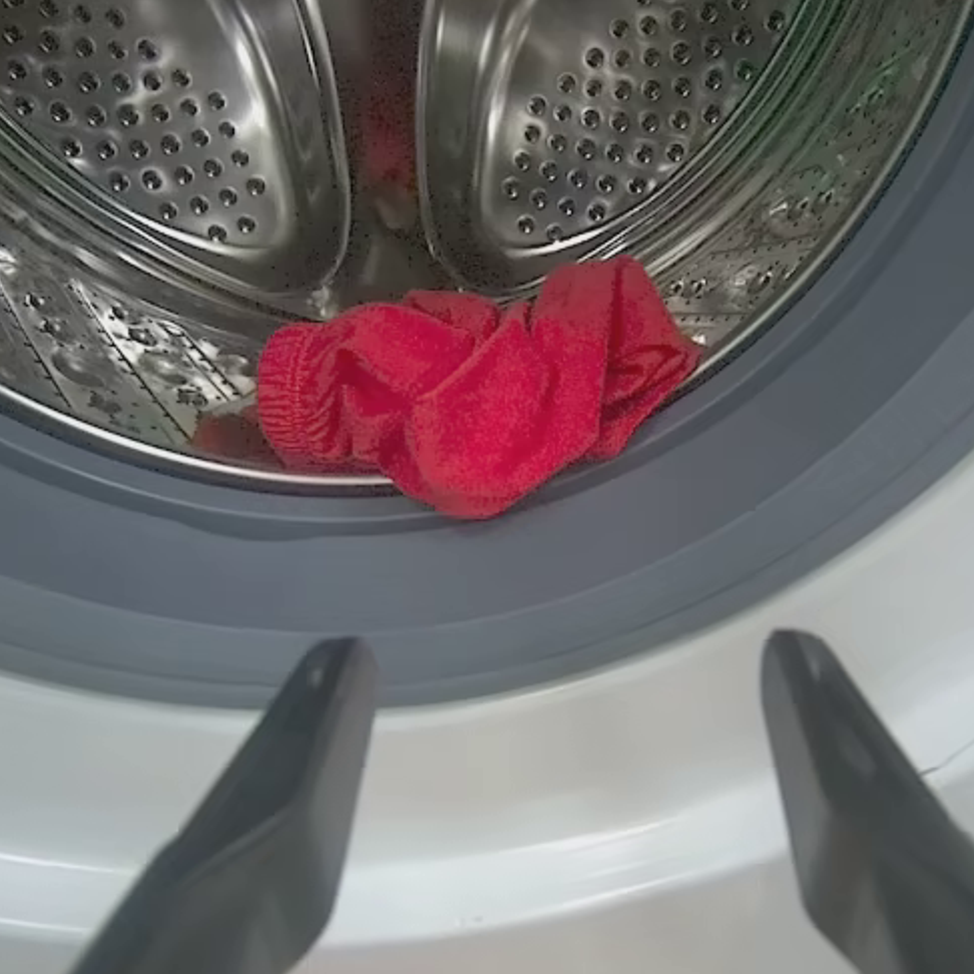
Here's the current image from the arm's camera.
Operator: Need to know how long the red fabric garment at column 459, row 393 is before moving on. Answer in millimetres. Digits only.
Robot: 119
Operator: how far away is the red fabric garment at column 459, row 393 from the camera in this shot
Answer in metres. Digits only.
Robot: 0.240
